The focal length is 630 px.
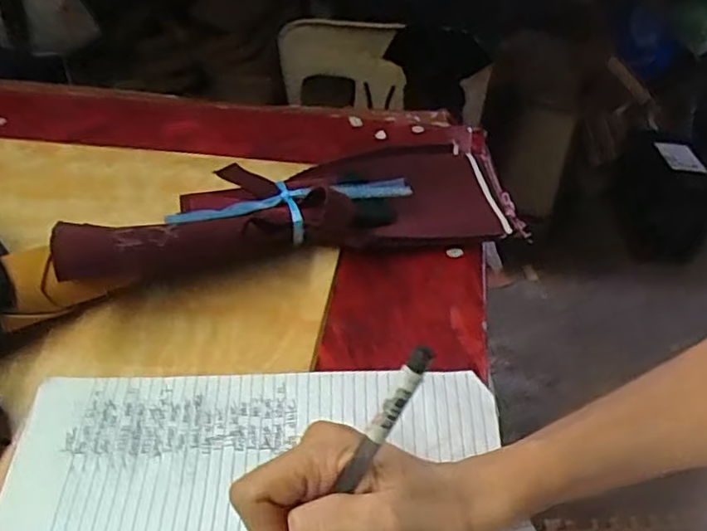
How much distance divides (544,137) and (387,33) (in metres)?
0.950

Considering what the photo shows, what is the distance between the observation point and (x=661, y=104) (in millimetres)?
1953

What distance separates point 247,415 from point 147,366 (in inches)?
3.21

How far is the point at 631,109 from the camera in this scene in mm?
1945

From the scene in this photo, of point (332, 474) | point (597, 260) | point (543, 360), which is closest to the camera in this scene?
point (332, 474)

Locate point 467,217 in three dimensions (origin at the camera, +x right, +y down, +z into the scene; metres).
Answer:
(0.085, -0.036, 0.470)

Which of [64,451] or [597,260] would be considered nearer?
[64,451]

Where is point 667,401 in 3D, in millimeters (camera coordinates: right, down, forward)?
(148, 64, 297)

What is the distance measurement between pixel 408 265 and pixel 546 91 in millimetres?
1548

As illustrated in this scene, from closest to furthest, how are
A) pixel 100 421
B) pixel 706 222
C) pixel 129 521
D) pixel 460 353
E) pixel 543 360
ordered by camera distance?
pixel 129 521 → pixel 100 421 → pixel 460 353 → pixel 543 360 → pixel 706 222

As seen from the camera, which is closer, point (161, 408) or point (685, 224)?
point (161, 408)

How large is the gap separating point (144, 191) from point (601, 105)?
1.738 metres

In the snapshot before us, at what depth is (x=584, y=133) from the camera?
6.201 feet

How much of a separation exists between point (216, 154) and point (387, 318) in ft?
0.808

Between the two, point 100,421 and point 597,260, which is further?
point 597,260

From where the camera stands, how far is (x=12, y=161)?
0.558 m

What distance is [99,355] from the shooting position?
0.389 metres

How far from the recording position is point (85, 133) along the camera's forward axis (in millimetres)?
592

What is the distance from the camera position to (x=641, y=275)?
1845mm

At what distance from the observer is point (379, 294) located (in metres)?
0.429

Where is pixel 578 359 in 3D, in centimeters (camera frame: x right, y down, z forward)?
(56.3, 23.5, 157.8)

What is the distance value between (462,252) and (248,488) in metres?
0.266

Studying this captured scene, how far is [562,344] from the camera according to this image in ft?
5.239
